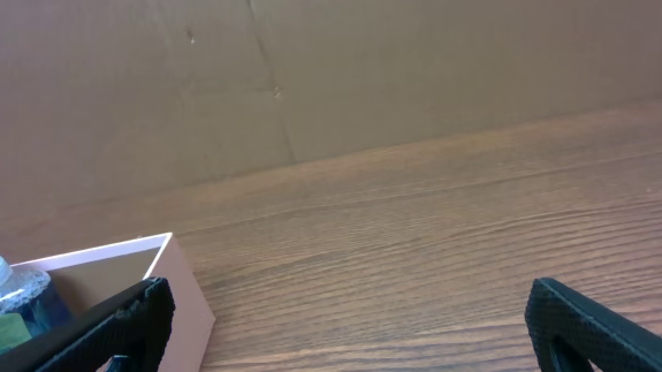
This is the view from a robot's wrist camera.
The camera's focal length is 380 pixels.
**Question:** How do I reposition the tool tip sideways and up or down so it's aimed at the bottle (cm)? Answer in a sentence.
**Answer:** The sideways and vertical offset from the gripper's axis to the bottle is 24.2 cm to the left and 14.5 cm down.

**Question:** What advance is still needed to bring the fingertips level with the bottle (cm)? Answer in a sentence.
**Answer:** To be level with the bottle, the gripper must still advance 13.4 cm.

